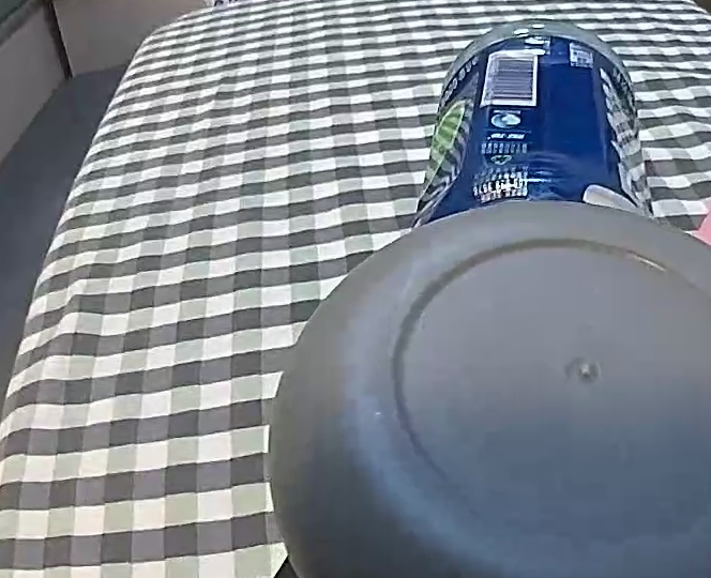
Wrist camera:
additional distance the spot at 671,66 beyond the checkered bench seen at 213,244 ... 7.8 cm
line length the checkered bench seen at 213,244 to the spot at 66,39 ... 185.0 cm
measured depth of the spot at 518,178 ... 14.9 cm
depth to the spot at 66,39 ... 173.1 cm
